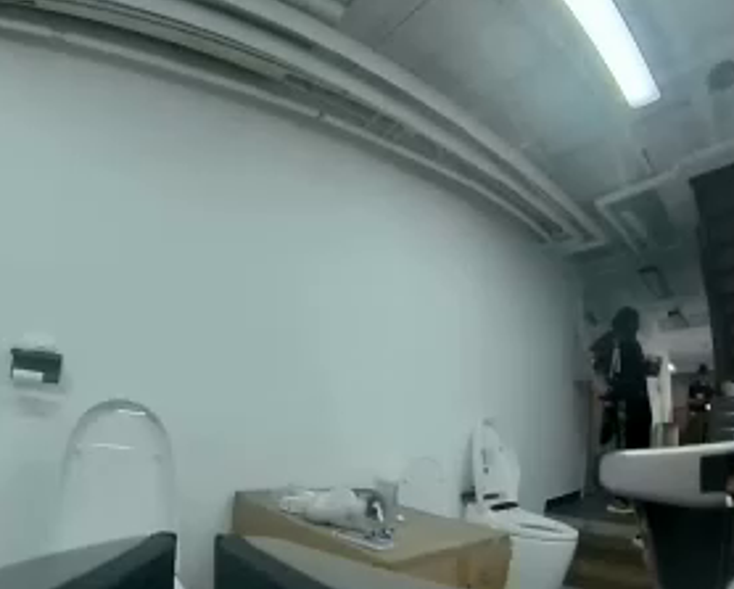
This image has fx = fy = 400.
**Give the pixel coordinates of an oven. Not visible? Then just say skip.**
skip

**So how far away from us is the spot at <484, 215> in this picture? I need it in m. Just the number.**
3.30

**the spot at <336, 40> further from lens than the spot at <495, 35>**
nope

